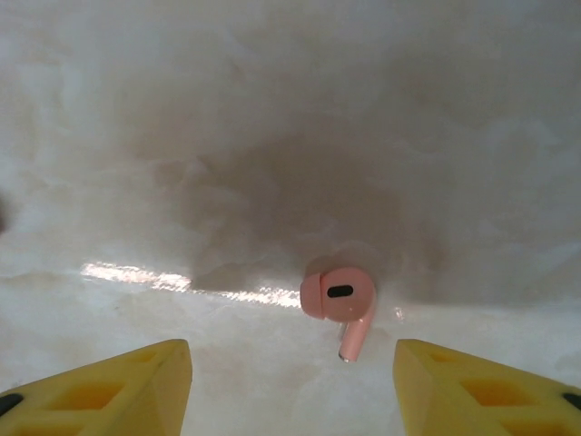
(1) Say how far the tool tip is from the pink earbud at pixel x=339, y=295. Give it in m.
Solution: 0.020
